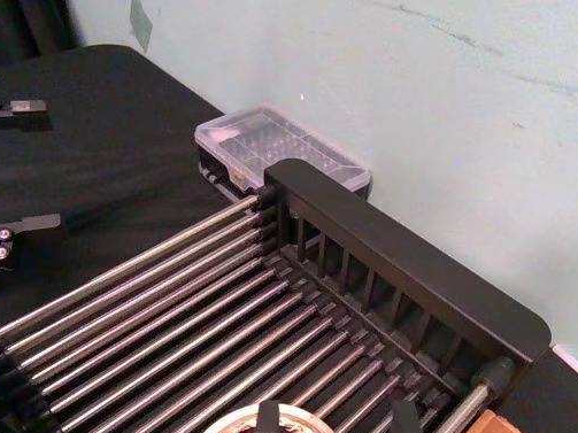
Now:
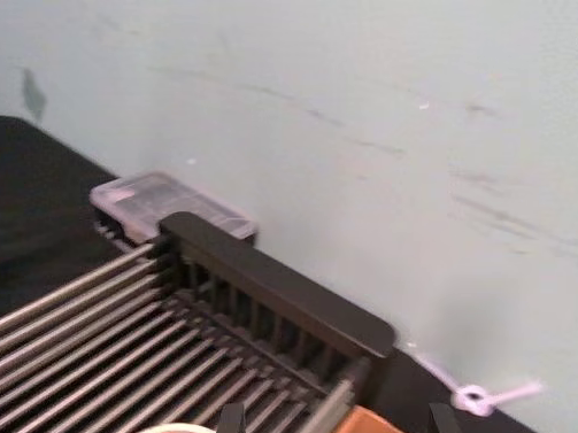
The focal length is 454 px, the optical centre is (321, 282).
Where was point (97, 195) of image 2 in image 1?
[201, 134]
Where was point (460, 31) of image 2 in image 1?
out of view
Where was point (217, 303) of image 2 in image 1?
[325, 264]
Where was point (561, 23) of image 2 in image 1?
out of view
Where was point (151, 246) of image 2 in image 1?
[256, 197]
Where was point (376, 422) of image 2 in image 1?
[508, 431]
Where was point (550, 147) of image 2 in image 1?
out of view
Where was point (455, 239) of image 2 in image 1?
out of view
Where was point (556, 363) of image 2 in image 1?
out of view
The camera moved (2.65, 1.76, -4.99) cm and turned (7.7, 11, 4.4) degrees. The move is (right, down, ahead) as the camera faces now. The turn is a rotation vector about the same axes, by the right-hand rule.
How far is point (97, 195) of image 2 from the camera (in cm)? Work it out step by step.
Match in image 1: (201, 134)
Lens distortion: small
Without the rotation = (201, 134) rotated by (-7.7, -11, -4.4) degrees = (98, 204)
Shift in y = 204 - 195 = 9 px, too small to triangulate
Depth by eye ~ 45.7 cm
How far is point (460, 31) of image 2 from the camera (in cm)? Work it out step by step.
Match in image 1: out of view, so can't triangulate
Depth by eye ~ 26.1 cm
